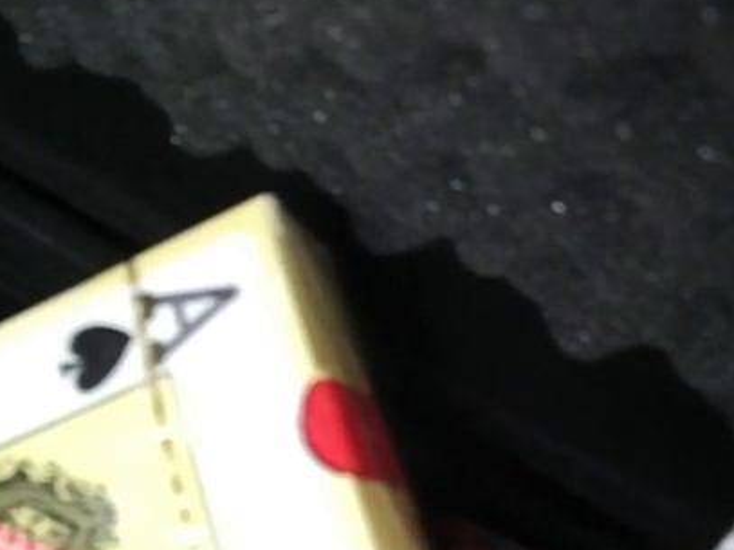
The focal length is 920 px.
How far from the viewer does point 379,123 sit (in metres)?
0.110

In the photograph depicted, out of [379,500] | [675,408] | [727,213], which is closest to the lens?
[727,213]

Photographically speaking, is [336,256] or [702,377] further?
[336,256]

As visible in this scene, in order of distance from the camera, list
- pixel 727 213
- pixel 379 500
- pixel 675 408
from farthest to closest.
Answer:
1. pixel 675 408
2. pixel 379 500
3. pixel 727 213

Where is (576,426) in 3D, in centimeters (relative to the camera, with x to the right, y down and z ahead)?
(3.1, 2.3, 13.5)

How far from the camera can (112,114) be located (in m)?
0.153

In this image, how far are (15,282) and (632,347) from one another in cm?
10.6

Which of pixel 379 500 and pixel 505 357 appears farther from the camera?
pixel 505 357

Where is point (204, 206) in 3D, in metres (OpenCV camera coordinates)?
(-0.026, -0.011, 0.148)

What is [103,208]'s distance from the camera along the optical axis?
0.151m

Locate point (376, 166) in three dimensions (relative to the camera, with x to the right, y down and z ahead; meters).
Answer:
(0.001, -0.014, 0.122)

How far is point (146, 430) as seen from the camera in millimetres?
115

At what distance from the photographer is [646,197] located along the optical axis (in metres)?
0.089

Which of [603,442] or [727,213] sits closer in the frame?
[727,213]

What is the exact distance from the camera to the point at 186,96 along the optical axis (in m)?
0.140

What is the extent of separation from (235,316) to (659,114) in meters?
0.060

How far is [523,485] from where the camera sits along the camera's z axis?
134 mm

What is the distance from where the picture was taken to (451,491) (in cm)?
13.5

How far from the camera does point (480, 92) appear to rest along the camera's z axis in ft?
0.303

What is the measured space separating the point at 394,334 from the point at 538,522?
0.036m

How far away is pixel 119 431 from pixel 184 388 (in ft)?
0.035
